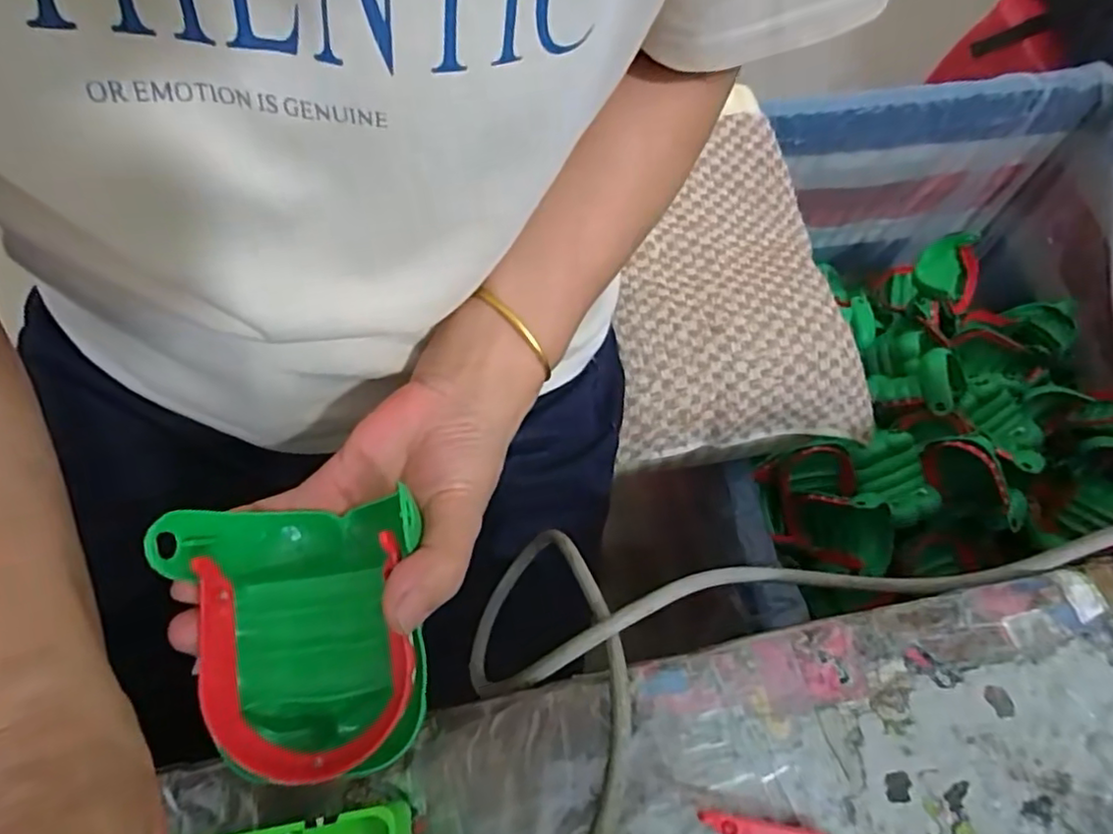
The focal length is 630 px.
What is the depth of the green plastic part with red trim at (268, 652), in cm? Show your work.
Opposite edges: (285, 511), (285, 784)
Physical span: about 10.1 cm
Span in pixels = 784 - 511 = 273 px
Depth = focal length * physical span / span in pixels = 630 * 10.1 / 273 = 23.3 cm
